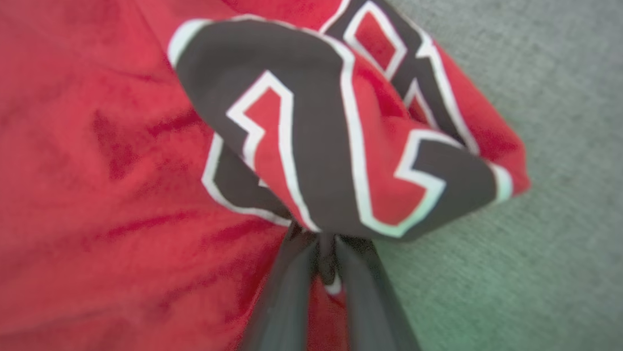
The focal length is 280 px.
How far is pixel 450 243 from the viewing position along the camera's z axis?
0.266 ft

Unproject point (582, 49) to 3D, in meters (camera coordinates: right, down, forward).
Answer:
(0.076, -0.035, 0.072)

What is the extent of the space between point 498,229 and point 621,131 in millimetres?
43

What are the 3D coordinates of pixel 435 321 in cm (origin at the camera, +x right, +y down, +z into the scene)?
(3.9, 4.6, 8.5)

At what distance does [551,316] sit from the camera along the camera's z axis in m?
0.08

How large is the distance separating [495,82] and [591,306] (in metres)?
0.07

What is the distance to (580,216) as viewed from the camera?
73 mm

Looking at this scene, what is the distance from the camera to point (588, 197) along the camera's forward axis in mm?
73

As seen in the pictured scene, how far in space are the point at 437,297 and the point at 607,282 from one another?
4.9cm

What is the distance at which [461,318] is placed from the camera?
0.272ft

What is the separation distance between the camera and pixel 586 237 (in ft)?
0.24

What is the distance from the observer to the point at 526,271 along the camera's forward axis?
7.7cm

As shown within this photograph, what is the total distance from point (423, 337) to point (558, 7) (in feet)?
0.35

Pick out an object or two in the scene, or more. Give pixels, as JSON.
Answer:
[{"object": "garment", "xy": [104, 150]}]

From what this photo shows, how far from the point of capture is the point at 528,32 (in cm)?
7.4
